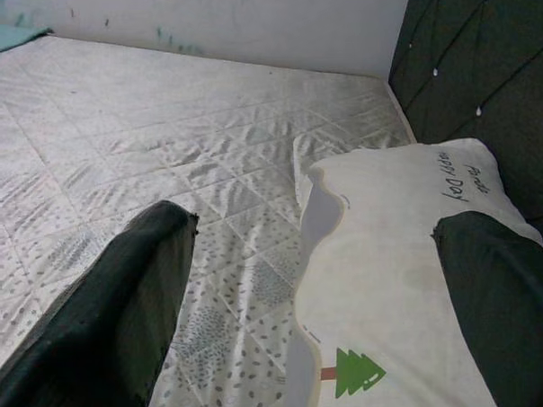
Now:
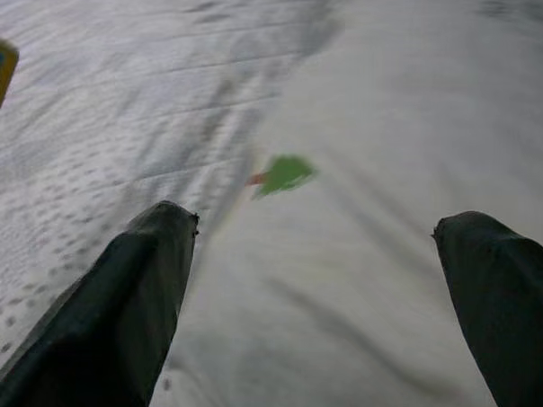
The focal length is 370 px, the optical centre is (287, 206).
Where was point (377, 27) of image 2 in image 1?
[379, 213]
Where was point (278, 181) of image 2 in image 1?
[351, 380]
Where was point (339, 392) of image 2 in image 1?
out of view
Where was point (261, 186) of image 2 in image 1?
[335, 383]
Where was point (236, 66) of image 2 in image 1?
[237, 219]
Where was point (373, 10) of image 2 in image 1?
[367, 190]
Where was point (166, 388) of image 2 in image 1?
out of view
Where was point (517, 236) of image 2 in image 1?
on the gripper
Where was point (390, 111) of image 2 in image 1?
[425, 309]
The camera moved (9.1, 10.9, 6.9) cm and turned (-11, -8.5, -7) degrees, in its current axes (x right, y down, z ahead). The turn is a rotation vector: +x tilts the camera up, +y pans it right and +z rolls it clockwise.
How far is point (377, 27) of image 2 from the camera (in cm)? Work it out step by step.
In image 1: (379, 213)
Lens distortion: small
Corrected for the turn = (379, 213) rotated by (11, 8.5, 7) degrees = (444, 155)
Shift in y = 155 - 27 = 128 px
Pixels from centre = 155 - 206 = -51 px
Depth = (focal length · move down - pixels from centre · move ahead) / shift = (370 · 10.9 - (-51) · 6.9) / 128 = (4033 - (-351.9)) / 128 = 4384.9 / 128 = 34.3 cm
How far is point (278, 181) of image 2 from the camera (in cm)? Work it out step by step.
In image 1: (351, 380)
Lens distortion: small
Corrected for the turn = (351, 380) rotated by (11, 8.5, 7) degrees = (386, 313)
Shift in y = 313 - 181 = 132 px
Pixels from centre = 313 - 206 = 107 px
Depth = (focal length · move down - pixels from centre · move ahead) / shift = (370 · 10.9 - 107 · 6.9) / 132 = (4033 - 738.3) / 132 = 3294.7 / 132 = 25.0 cm
